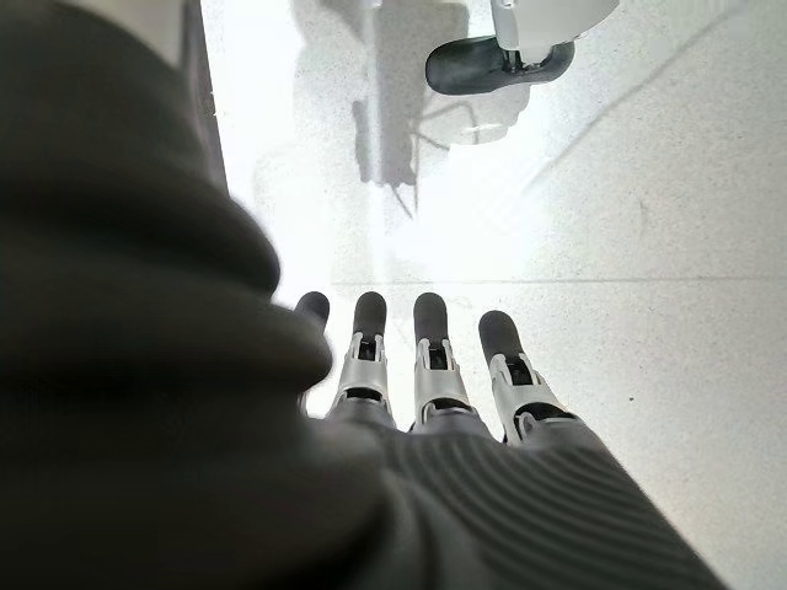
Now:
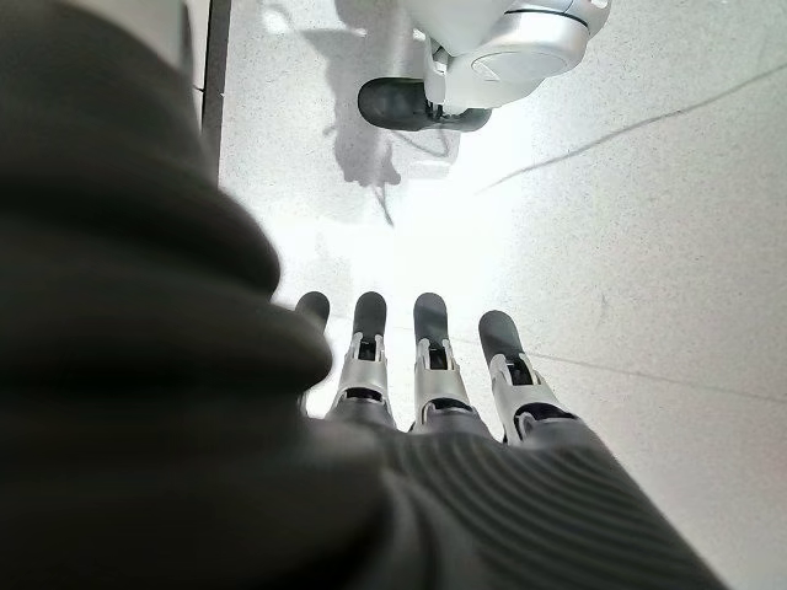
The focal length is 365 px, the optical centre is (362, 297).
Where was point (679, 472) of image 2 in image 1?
[768, 377]
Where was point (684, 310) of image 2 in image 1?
[737, 196]
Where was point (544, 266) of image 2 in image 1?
[567, 184]
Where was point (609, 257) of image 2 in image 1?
[638, 158]
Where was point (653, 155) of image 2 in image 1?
[663, 35]
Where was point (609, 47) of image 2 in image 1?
out of view
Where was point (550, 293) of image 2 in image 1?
[580, 211]
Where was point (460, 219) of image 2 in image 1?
[467, 157]
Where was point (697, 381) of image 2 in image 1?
[769, 273]
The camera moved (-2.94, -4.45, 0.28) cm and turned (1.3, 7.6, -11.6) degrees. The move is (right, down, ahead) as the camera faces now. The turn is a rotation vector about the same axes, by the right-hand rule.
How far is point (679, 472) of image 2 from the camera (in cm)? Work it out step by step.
In image 1: (768, 377)
Lens distortion: too large to triangulate
Depth by eye ≈ 59.7 cm
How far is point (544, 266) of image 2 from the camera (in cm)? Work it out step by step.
In image 1: (567, 184)
Lens distortion: small
Without the rotation = (567, 184) rotated by (-1.3, -7.6, 11.6) degrees = (523, 236)
Disparity in y = 236 - 266 = -30 px
Pixels from centre = 236 - 297 = -61 px
Depth = (focal length · move down - pixels from centre · move ahead) / disparity = (365 · (-4.45) - (-61) · 0.28) / (-30) = (-1624.25 - (-17.08)) / (-30) = -1607.17 / (-30) = 53.6 cm
